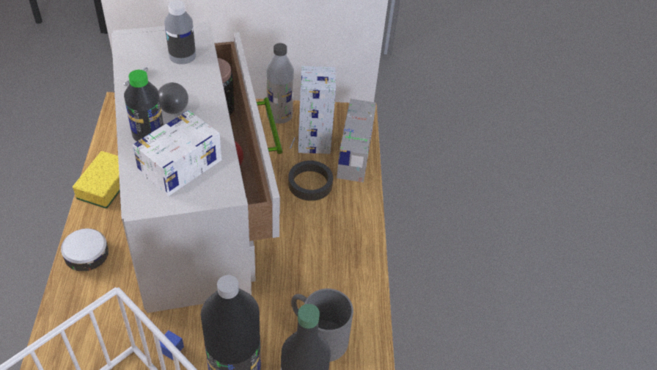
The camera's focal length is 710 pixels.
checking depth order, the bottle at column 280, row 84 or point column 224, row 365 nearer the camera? point column 224, row 365
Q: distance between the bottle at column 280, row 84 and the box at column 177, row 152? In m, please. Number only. 0.51
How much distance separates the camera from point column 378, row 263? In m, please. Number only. 1.43
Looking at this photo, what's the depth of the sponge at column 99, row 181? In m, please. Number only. 1.48
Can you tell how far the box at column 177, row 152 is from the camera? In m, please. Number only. 1.14
